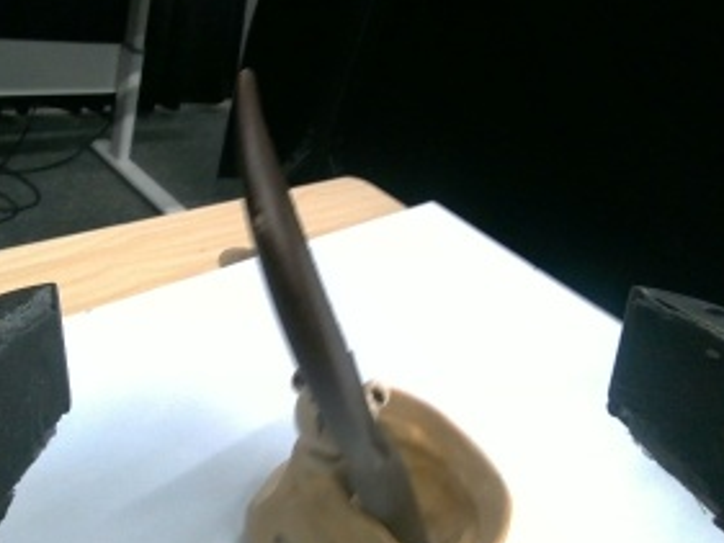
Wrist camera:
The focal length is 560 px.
Input: what is distance of pixel (176, 328) to the camera
A: 0.147 metres
B: 0.321 metres
Output: B
Input: Pixel (235, 428) and pixel (137, 155): how much farther off is the second one?
A: 3.681 metres
B: 2.378 metres
C: 1.536 metres
D: 0.992 metres
Output: C
Input: camera to pixel (117, 184) longer than camera to pixel (676, 230)?
A: Yes
B: No
Output: A
